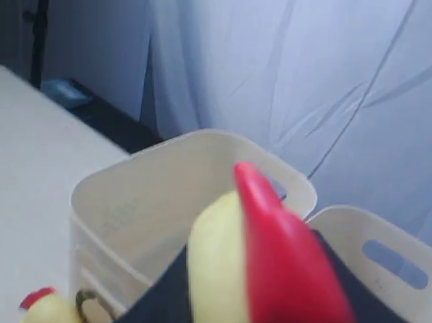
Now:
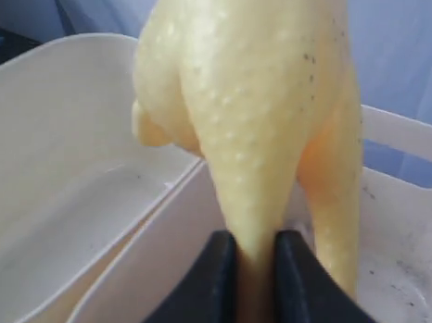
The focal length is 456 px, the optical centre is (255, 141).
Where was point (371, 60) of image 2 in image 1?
[389, 195]
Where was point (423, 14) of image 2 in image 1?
[430, 175]
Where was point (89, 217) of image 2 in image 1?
[177, 250]
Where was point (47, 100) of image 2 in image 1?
[183, 165]
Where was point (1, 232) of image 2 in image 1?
[127, 243]
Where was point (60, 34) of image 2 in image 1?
[141, 108]
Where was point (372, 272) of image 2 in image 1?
out of view
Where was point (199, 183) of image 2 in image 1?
hidden
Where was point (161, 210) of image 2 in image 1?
hidden
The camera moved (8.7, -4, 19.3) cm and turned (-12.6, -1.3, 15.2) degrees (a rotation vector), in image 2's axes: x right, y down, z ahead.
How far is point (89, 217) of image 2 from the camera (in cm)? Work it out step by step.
Same point in image 1: (177, 250)
Lens distortion: small
Without the rotation = (177, 250) rotated by (12.6, 1.3, -15.2) degrees = (207, 163)
Disparity in x = 207 - 89 = 118 px
Pixels from centre = 207 - 255 = -48 px
Depth = (focal length * move right - pixels from centre * move ahead) / disparity = (456 * 8.7 - (-48) * 19.3) / 118 = (3967.2 - (-926.4)) / 118 = 4893.6 / 118 = 41.5 cm
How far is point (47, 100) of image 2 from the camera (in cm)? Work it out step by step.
Same point in image 1: (183, 165)
Lens distortion: small
Without the rotation = (183, 165) rotated by (12.6, 1.3, -15.2) degrees = (188, 82)
Disparity in x = 188 - 47 = 141 px
Pixels from centre = 188 - 255 = -67 px
Depth = (focal length * move right - pixels from centre * move ahead) / disparity = (456 * 8.7 - (-67) * 19.3) / 141 = (3967.2 - (-1293.1)) / 141 = 5260.3 / 141 = 37.3 cm
